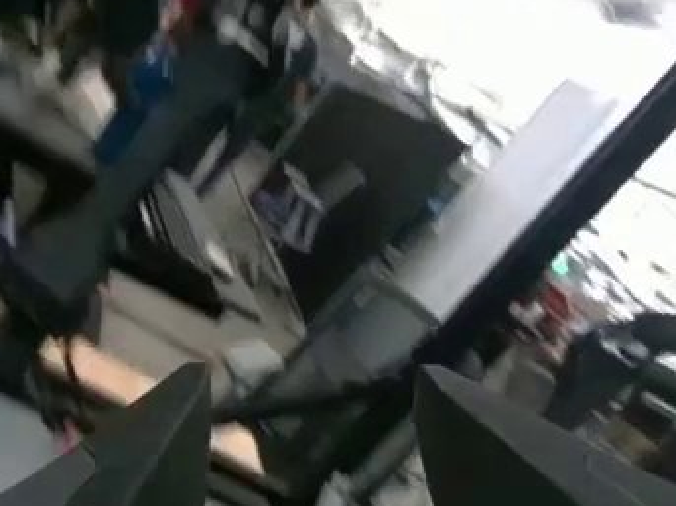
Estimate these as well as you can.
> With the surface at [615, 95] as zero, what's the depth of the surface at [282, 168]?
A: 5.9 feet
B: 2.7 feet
B
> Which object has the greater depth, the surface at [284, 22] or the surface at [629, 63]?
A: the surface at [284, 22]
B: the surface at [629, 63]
B
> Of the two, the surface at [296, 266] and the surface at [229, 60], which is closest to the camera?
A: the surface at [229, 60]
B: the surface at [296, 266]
A
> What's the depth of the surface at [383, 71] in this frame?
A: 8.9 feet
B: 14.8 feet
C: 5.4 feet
B
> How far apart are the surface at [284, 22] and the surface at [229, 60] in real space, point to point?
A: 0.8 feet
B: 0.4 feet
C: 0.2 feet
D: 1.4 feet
C
